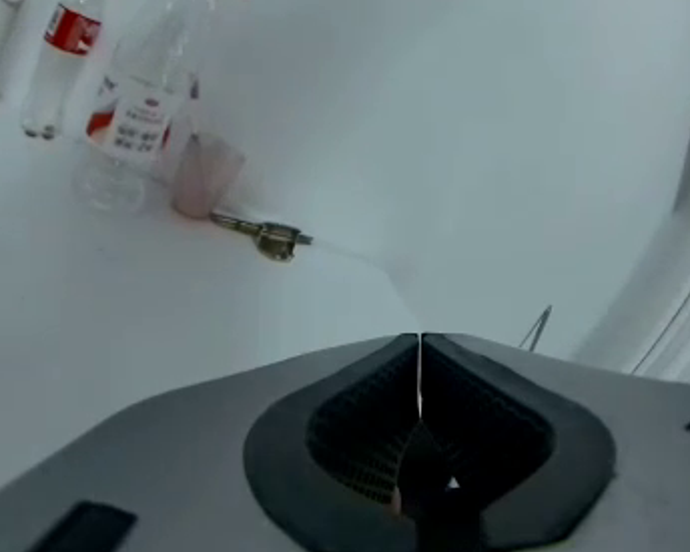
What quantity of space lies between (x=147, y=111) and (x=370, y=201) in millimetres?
358

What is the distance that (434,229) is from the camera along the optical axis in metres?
0.60

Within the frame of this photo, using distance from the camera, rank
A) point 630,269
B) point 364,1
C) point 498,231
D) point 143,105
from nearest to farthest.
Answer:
point 143,105
point 364,1
point 498,231
point 630,269

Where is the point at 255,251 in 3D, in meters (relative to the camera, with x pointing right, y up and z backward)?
(-0.125, 0.030, -0.434)

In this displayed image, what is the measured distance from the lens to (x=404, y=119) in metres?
0.44

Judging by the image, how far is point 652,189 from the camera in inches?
33.45

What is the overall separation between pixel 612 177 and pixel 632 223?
431 millimetres

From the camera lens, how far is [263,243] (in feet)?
1.44

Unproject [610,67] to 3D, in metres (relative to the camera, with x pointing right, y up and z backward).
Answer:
(0.669, 0.500, -0.451)

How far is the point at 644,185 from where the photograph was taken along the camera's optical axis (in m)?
0.80

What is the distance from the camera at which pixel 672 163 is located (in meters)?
0.82

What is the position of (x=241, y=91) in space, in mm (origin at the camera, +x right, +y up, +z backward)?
(-149, 232, -353)

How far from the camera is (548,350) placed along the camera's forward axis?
4.027ft

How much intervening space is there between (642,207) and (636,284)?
63.1 cm

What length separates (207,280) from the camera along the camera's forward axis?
1.154ft

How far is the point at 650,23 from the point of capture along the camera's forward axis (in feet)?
1.24

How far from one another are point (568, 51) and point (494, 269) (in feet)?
1.90

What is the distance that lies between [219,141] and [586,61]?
30.93 inches

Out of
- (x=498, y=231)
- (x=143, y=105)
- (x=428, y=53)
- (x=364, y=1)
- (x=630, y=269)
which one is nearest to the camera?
(x=143, y=105)

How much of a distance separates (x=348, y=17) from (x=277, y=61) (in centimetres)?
11.7

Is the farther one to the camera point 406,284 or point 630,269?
point 630,269

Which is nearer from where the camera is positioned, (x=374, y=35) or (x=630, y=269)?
(x=374, y=35)
